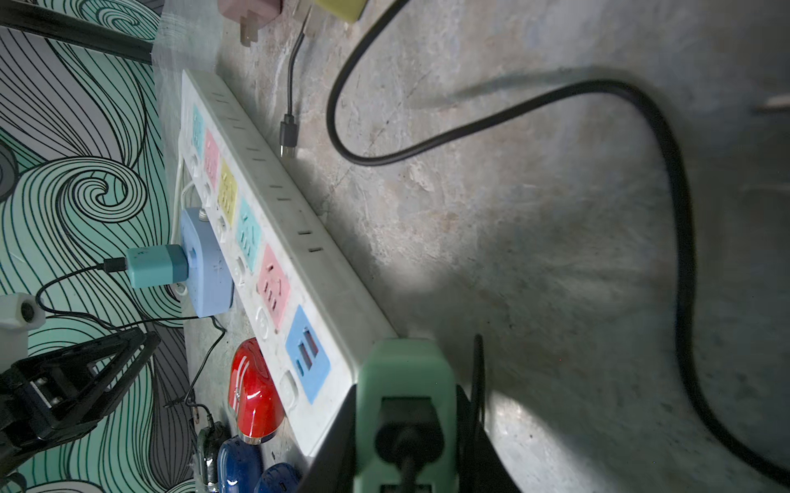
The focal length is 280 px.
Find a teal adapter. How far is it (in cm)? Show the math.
Pixel: (157, 266)
Edge pixels: (154, 245), (159, 285)
Size in pixels = √((159 − 154)² + (285 − 245)²) = 40 px
Real size ≈ 4.4 cm
Depth = focal length × real size / size in pixels = 280 × 4.4 / 40 = 30.8 cm
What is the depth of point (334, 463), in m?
0.064
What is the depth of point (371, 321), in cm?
12.6
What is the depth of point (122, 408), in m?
0.541
